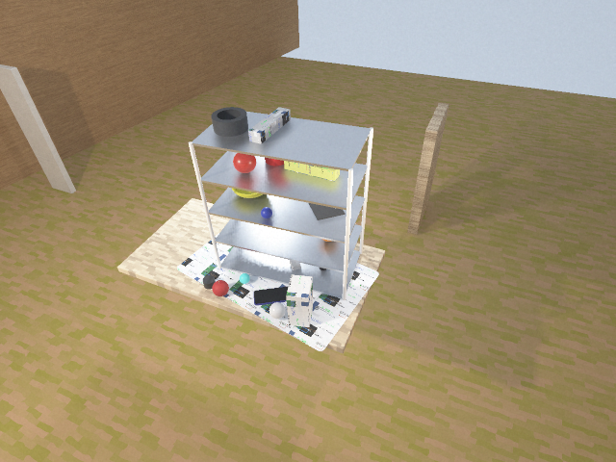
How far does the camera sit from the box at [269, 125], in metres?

1.25 m, roughly.

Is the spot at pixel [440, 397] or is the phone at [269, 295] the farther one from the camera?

The spot at pixel [440, 397] lies farther out.

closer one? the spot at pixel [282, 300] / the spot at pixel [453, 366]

The spot at pixel [282, 300] sits closer.

